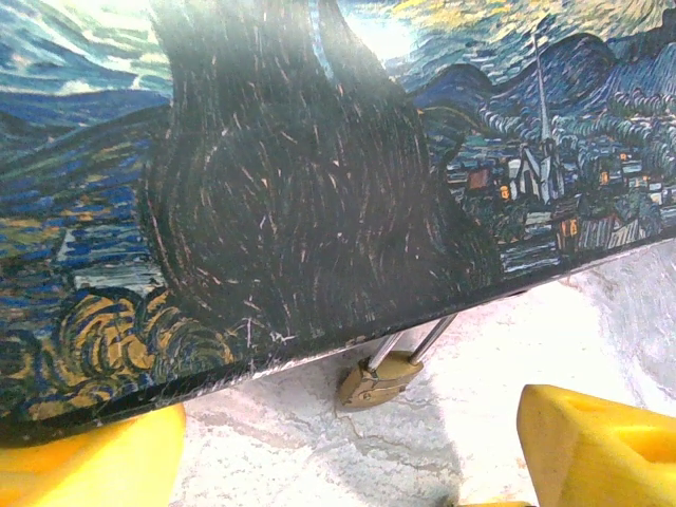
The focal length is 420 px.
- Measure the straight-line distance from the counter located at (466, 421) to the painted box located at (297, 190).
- Approx. 191 millimeters
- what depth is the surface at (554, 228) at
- Approx. 120 millimeters
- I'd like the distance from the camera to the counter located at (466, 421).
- Approx. 223 millimeters
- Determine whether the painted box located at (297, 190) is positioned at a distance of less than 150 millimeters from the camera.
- Yes
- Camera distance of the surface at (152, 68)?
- Approx. 67 millimeters
